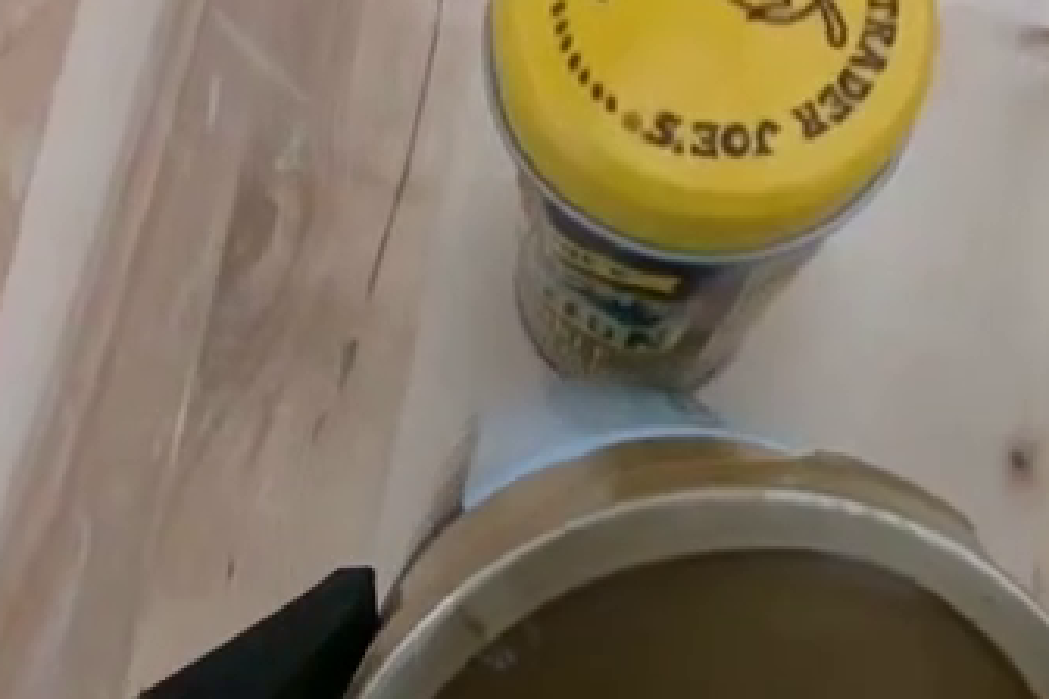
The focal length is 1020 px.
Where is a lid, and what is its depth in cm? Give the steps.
Position in the image: (713, 4)
Edge pixels: (494, 67), (928, 67)
Size in the image = 928 - 494 = 434 px
Physical size ≈ 4.5 cm
Distance = focal length * physical size / size in the image = 1020 * 4.5 / 434 = 10.6 cm
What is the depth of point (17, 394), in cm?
20.9
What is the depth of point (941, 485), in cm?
20.9
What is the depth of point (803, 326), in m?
0.213
